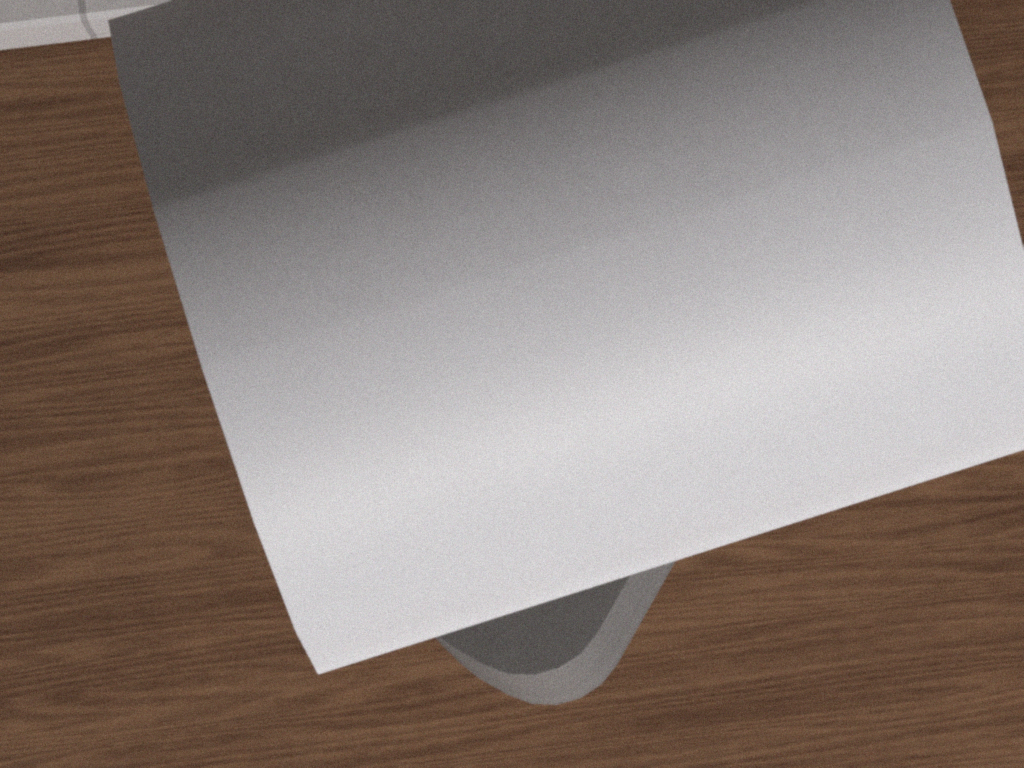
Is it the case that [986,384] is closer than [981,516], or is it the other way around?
[986,384]

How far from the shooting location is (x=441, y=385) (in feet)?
1.397

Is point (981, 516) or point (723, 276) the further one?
point (981, 516)

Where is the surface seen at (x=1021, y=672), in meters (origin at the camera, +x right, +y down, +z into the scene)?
(0.306, 0.173, 1.860)

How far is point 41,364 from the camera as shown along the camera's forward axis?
1.888 metres

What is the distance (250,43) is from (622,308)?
0.065m

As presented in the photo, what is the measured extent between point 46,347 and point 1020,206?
1.975 ft

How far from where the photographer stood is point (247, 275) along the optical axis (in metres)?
0.423

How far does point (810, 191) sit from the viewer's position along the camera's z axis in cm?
42.4

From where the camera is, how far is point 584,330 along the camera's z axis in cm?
42.6

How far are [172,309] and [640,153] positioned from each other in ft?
4.871

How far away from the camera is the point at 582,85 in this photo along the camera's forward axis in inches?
16.76

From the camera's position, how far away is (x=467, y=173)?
1.392 feet

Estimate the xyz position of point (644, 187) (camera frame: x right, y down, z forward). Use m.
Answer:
(0.018, -0.027, 0.424)

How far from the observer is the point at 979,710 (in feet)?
6.092

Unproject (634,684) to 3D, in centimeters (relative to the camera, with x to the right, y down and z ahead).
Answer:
(7.4, 18.1, 186.0)

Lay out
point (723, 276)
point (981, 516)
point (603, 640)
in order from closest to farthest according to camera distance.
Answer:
1. point (723, 276)
2. point (603, 640)
3. point (981, 516)

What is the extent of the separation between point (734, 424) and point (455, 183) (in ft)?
0.174

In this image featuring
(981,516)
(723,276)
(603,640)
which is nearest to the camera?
(723,276)

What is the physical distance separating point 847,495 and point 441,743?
4.626 ft

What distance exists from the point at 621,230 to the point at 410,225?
2.9 cm

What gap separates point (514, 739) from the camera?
1857mm

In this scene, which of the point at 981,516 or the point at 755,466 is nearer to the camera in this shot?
the point at 755,466
